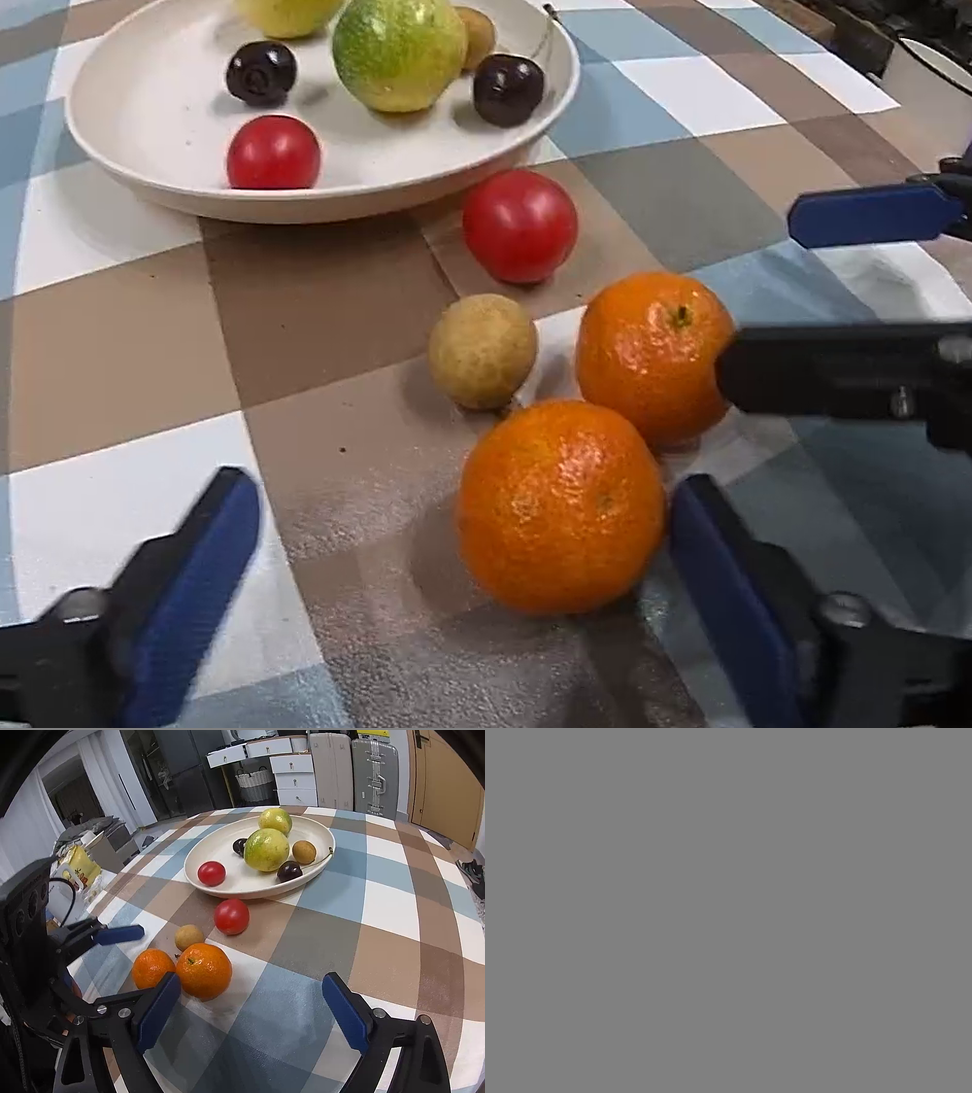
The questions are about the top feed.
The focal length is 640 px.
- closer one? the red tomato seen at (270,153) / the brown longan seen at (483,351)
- The brown longan
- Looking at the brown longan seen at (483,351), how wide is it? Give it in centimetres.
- Around 2.4 centimetres
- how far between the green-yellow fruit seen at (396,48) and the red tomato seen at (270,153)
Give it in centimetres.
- Around 5.7 centimetres
